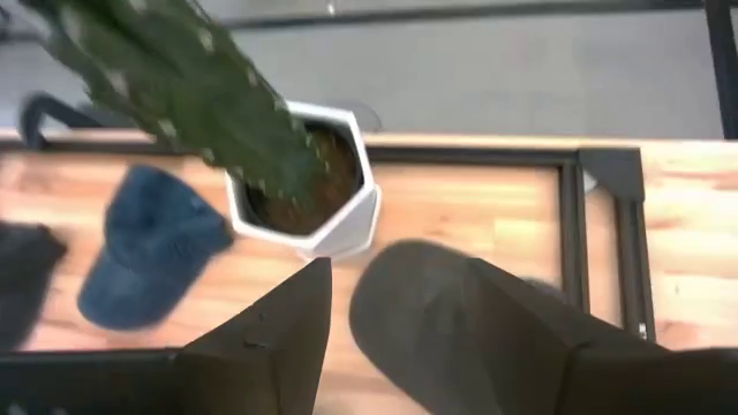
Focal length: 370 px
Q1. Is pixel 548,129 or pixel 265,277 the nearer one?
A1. pixel 265,277

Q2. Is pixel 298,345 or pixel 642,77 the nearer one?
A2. pixel 298,345

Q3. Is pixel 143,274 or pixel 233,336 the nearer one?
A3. pixel 233,336

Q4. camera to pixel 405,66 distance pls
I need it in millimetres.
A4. 1436 mm

